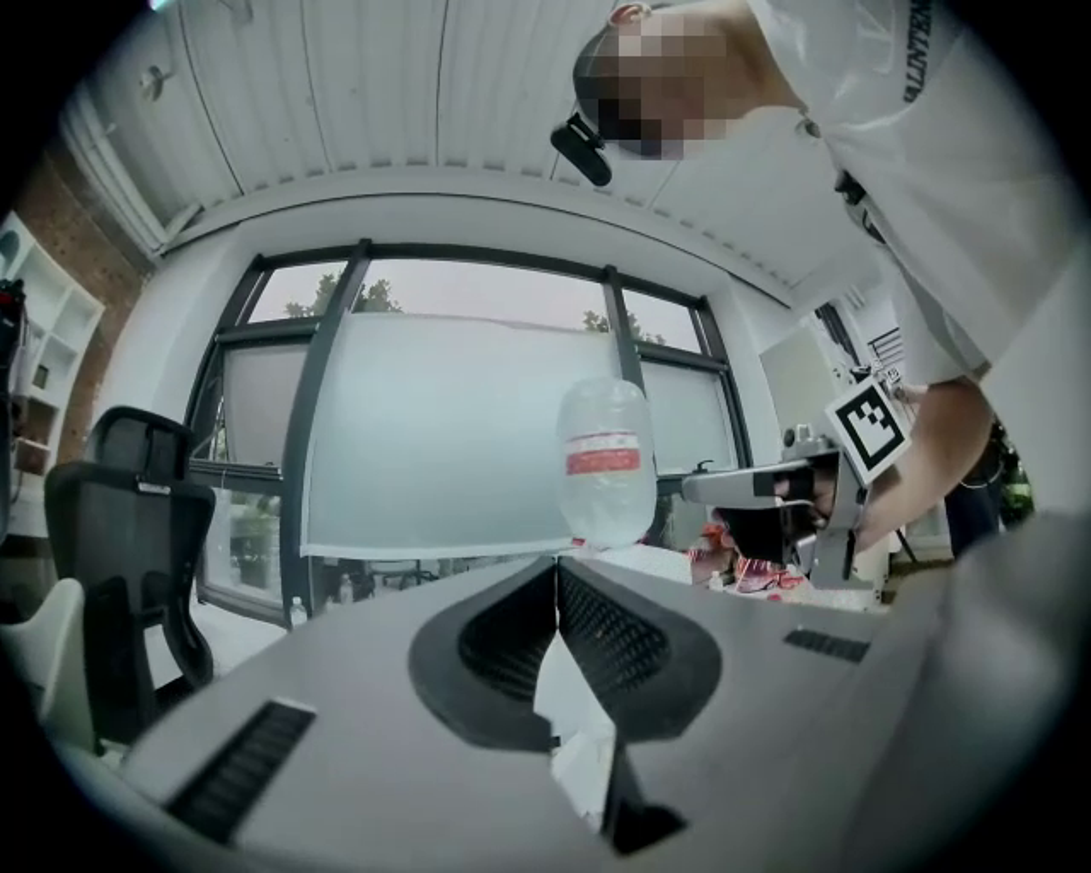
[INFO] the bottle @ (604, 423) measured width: 9.4 inches
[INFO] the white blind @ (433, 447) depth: 45.7 inches
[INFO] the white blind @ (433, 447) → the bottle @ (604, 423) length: 33.8 inches
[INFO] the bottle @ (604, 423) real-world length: 16.9 inches
